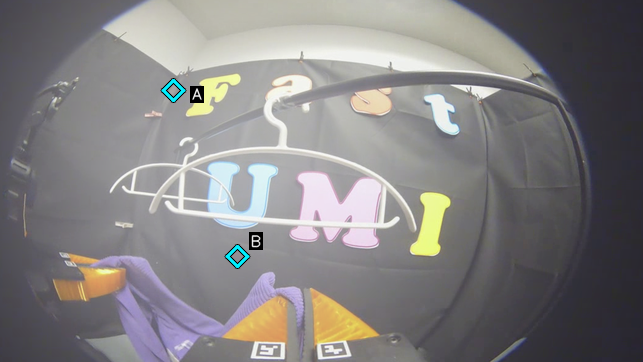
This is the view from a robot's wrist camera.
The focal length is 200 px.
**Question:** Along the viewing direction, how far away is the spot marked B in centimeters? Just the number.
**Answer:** 66.4

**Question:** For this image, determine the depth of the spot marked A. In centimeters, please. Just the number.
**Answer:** 78.4

